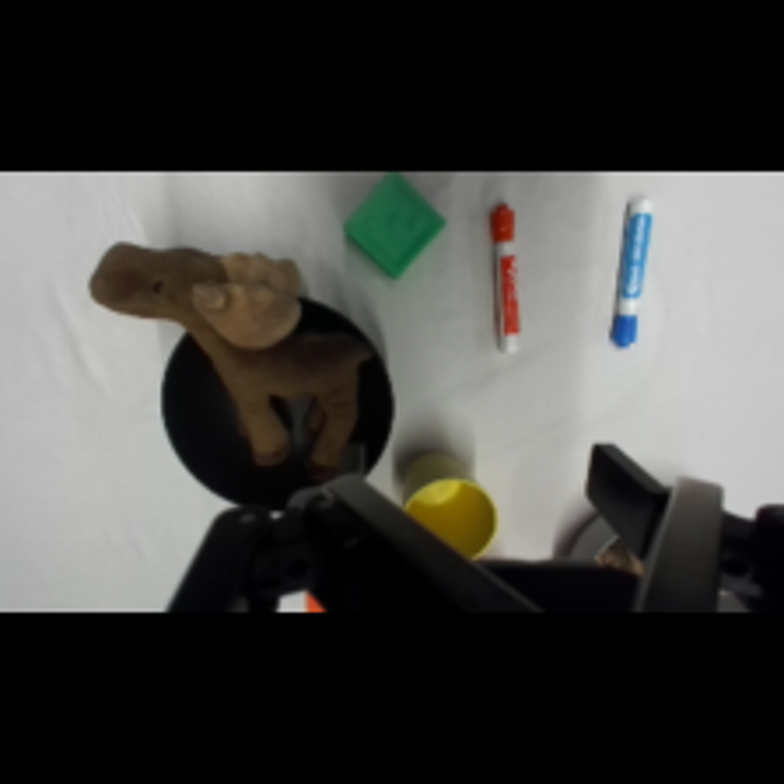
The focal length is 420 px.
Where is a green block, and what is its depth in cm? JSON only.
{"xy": [397, 225], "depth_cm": 31.7}
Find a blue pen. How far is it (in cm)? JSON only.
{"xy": [642, 211], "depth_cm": 37.1}
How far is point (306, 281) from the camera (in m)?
0.372
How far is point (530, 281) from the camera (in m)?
0.387
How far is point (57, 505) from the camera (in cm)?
40.6
